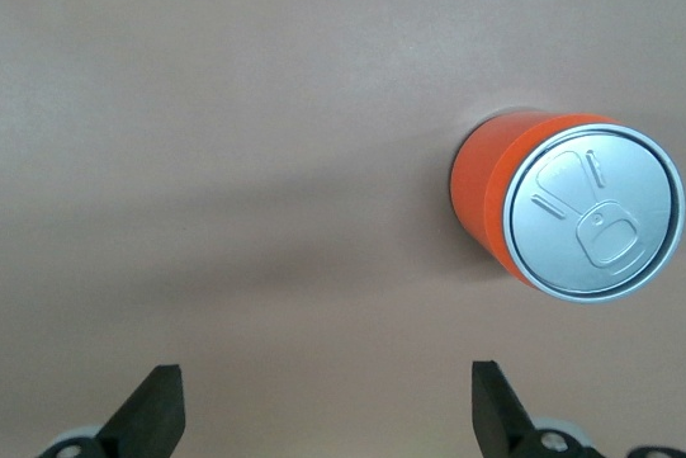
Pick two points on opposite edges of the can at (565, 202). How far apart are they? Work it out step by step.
Physical span: about 16.1 cm
Edges: (526, 281), (608, 118)
Apparent span = sqrt((608 - 526)^2 + (281 - 118)^2) = 182 px
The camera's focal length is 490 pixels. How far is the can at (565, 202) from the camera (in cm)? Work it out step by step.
Depth = focal length * physical span / apparent span = 490 * 16.1 / 182 = 43.3 cm
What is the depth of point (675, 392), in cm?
68.7
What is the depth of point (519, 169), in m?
0.43
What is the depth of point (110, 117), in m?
0.62
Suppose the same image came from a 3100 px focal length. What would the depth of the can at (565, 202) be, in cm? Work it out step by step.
Depth = focal length * physical span / apparent span = 3100 * 16.1 / 182 = 274.2 cm
